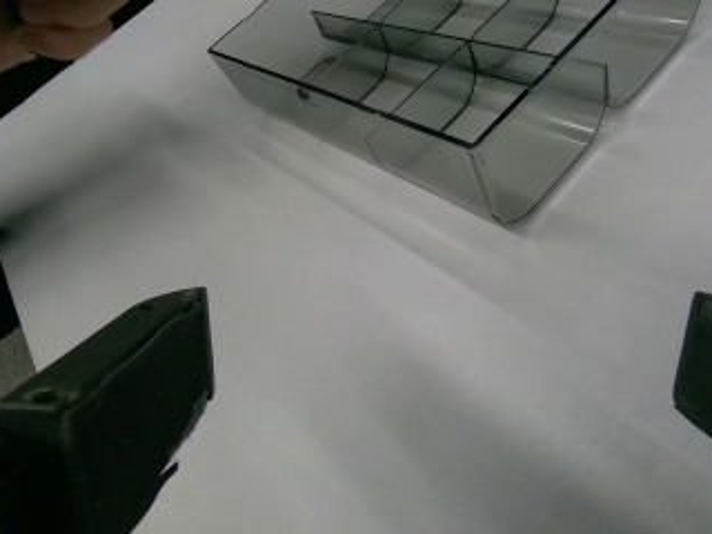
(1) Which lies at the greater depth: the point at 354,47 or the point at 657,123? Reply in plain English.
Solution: My answer is the point at 354,47.
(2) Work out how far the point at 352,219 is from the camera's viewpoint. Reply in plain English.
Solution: Depth: 7.9in.
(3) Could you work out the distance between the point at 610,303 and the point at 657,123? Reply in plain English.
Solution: 2.9in or so.
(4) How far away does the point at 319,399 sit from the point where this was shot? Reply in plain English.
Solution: Estimated at 6.3in.
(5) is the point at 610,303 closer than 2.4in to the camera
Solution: No.
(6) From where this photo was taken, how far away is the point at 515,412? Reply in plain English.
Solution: About 5.1in.
